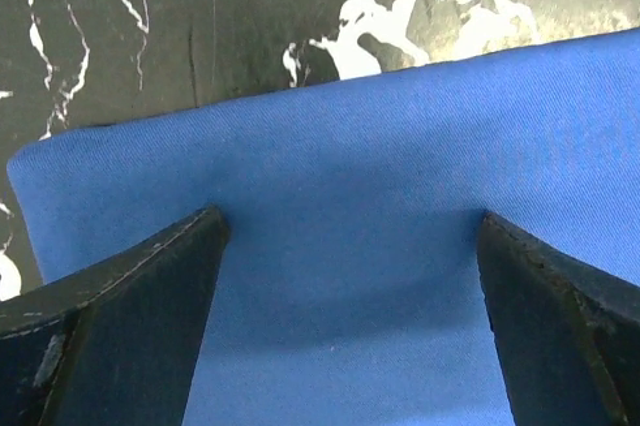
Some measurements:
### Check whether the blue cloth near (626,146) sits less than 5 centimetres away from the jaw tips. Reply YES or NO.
NO

